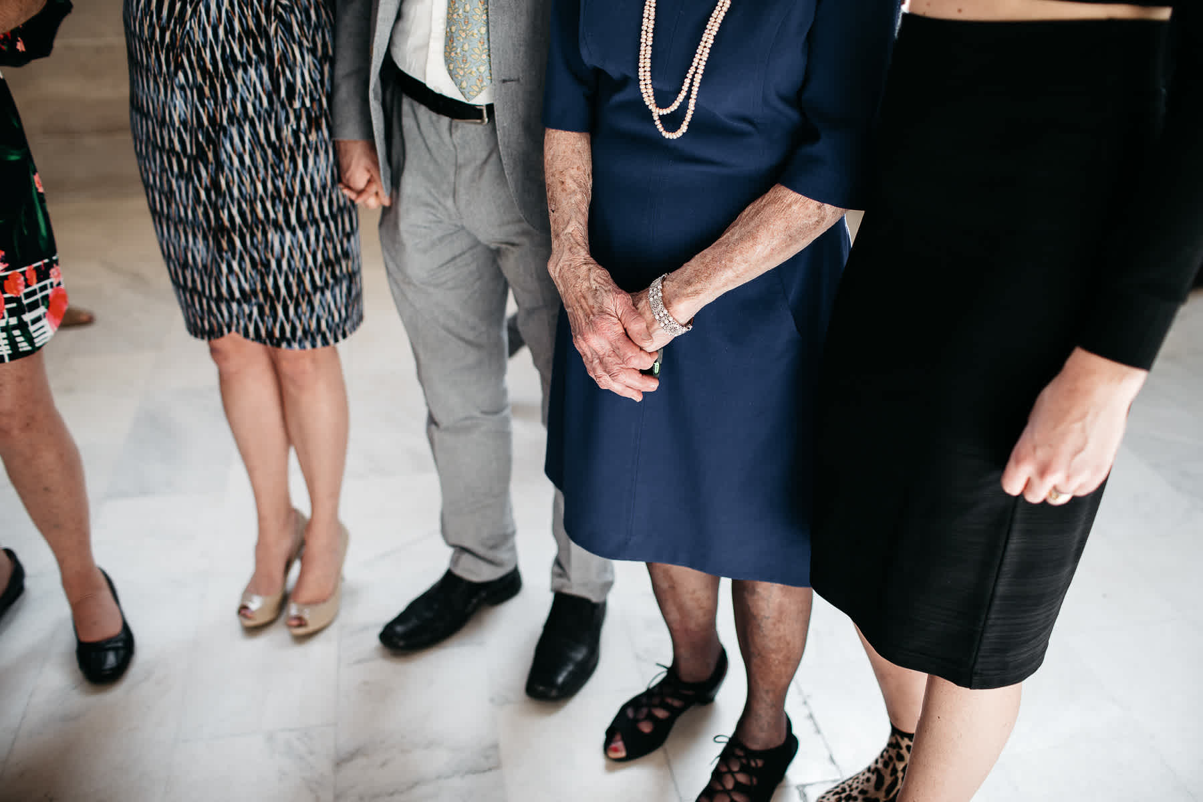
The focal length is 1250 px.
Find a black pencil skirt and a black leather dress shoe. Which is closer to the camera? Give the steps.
Black pencil skirt: pixel (970, 333), depth ≈ 127.6 cm
Black leather dress shoe: pixel (445, 610), depth ≈ 208.8 cm
Depths: 127.6 < 208.8
Closer: black pencil skirt
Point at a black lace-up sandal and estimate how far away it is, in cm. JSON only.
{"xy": [661, 711], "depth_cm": 188.3}
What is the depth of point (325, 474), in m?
2.08
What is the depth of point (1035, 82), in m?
1.22
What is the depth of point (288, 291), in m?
1.88
